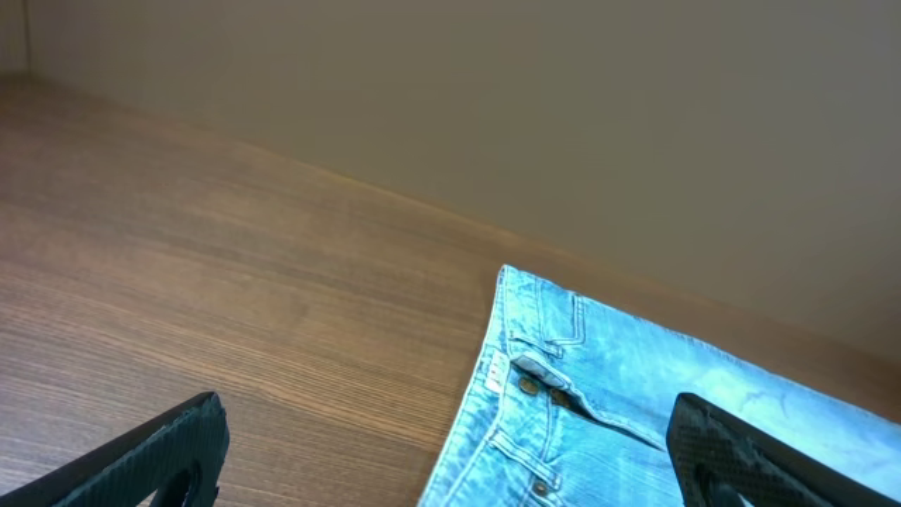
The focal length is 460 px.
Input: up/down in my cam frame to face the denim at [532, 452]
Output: down
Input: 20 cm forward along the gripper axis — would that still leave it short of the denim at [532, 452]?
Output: no
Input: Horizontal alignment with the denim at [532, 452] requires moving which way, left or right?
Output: right
